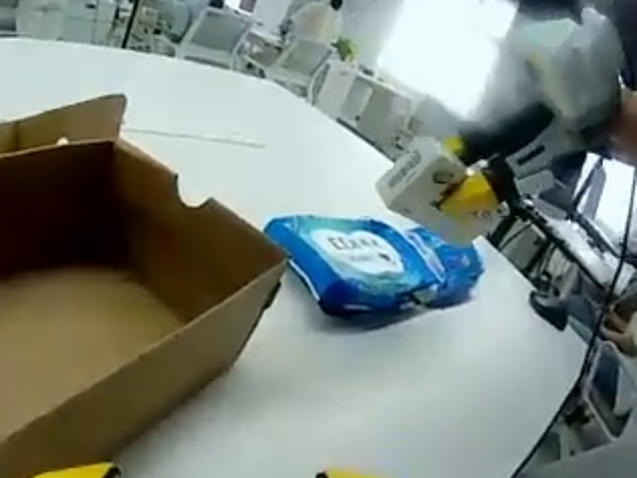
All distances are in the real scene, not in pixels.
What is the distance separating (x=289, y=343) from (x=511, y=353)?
0.321 metres

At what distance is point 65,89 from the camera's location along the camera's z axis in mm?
556

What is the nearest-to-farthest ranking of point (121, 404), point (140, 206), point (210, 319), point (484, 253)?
point (121, 404)
point (210, 319)
point (140, 206)
point (484, 253)

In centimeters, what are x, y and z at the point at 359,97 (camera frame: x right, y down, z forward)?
(48.0, -146.6, 429.2)

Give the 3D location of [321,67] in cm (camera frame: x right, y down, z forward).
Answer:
(8.0, -142.8, 337.2)

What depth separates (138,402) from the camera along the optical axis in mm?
159

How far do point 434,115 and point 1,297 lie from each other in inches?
142.49

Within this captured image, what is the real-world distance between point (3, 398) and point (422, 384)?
0.315m

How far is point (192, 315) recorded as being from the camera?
272 millimetres

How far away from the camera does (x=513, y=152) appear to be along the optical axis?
321 mm

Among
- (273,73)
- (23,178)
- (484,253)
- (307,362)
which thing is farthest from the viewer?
(273,73)

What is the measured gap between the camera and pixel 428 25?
4.555 meters

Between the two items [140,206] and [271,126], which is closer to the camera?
[140,206]

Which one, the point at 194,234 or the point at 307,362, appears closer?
the point at 194,234

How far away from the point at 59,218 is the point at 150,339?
0.106 metres

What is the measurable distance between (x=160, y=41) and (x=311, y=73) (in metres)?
1.250

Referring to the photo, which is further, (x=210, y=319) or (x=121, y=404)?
(x=210, y=319)

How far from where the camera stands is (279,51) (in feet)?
9.411

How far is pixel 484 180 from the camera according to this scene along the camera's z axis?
31.0cm

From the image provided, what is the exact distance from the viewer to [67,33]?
7.336 ft

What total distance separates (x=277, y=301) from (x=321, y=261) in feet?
0.164

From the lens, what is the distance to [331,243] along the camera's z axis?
398 millimetres

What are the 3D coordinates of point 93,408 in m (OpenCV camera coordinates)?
(-0.077, 0.060, 0.126)
